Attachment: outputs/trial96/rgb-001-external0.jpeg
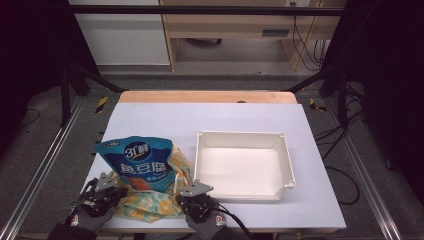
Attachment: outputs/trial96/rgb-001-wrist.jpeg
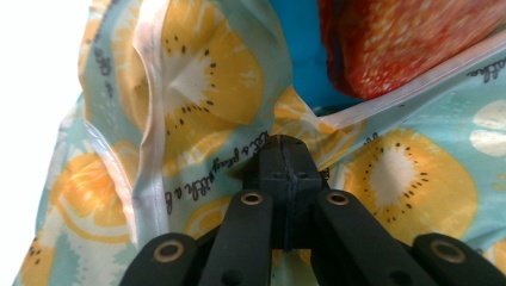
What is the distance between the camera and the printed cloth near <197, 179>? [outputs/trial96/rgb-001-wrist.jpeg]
8.6 centimeters
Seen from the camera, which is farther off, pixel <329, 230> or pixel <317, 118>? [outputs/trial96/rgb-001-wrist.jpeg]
pixel <317, 118>
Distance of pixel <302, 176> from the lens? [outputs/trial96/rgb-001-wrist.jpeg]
8.2 centimeters
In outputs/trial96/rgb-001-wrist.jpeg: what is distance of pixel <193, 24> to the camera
7.1 centimeters
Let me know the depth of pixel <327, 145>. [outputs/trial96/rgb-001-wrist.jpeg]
12.1 centimeters
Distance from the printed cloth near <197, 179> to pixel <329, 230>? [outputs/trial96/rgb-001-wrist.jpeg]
4.5 centimeters
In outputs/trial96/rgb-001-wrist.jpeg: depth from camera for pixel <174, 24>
6.9 centimeters
